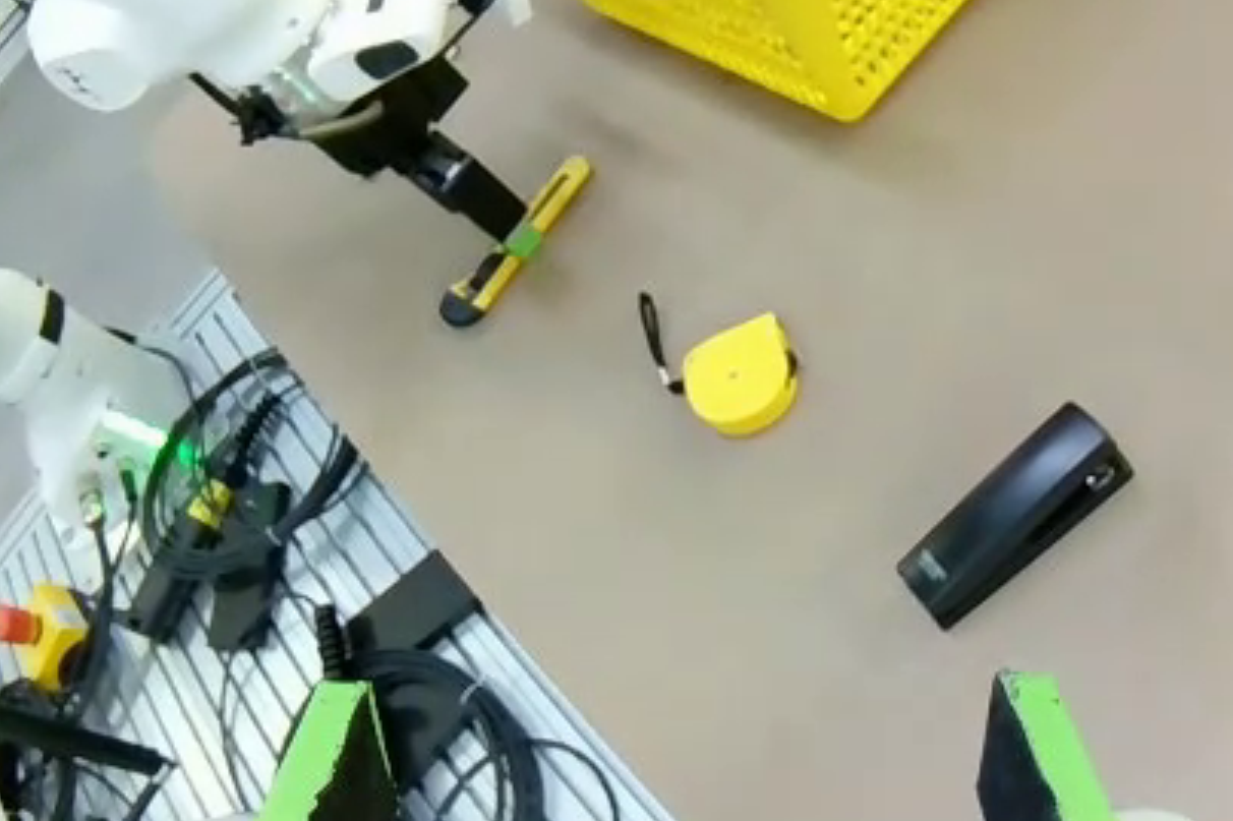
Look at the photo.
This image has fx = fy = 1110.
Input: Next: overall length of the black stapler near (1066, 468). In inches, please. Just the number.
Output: 4.4
